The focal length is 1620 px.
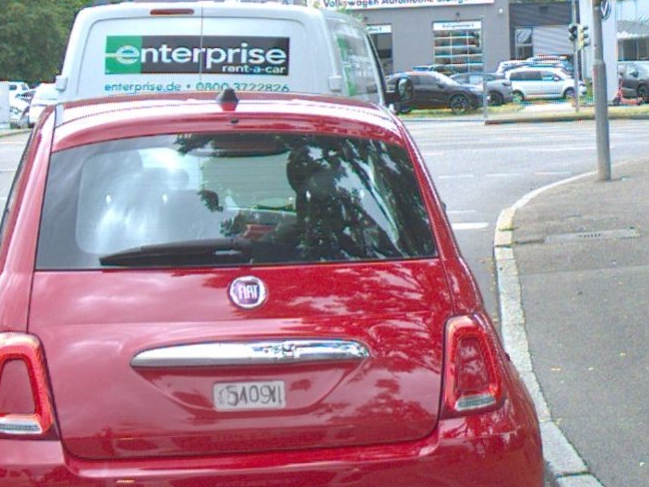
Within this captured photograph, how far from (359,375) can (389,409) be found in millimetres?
130

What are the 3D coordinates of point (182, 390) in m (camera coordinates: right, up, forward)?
(-0.34, -0.34, 4.07)

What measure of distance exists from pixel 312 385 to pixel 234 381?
7.6 inches

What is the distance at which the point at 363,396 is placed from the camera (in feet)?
13.5

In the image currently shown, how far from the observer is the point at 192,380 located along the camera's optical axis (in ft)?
13.1

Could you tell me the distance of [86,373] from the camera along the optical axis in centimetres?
405

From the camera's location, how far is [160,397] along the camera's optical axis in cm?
388

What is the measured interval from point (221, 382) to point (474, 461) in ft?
2.15

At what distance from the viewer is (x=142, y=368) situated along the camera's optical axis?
4092mm

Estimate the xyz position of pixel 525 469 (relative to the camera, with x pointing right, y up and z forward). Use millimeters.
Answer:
(514, -546, 4142)

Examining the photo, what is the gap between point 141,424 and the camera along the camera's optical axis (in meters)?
4.02

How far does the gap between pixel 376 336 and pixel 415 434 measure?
0.83 ft

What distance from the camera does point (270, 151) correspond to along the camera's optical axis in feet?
14.6

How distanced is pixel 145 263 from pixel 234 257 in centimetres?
202

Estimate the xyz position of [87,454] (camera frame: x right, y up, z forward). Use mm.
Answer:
(-563, -477, 4003)

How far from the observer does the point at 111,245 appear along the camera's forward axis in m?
4.27

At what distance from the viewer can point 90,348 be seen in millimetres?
4051

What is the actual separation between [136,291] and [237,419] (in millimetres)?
443
